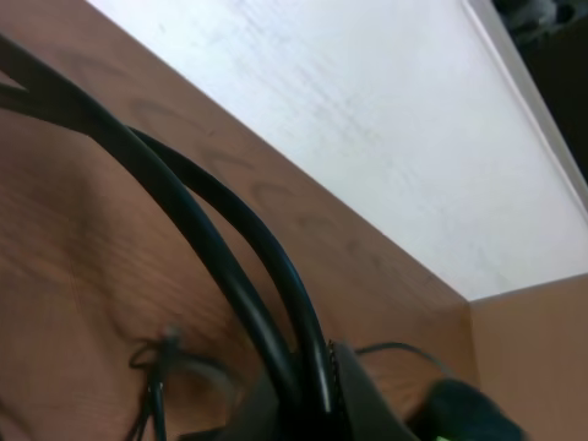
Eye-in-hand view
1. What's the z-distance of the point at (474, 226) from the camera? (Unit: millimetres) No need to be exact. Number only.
817
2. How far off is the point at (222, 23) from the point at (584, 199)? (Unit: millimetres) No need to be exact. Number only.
714
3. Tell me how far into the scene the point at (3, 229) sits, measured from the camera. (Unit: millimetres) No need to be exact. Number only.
362
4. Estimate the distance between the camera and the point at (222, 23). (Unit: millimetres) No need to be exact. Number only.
516
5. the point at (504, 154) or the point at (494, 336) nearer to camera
point at (504, 154)
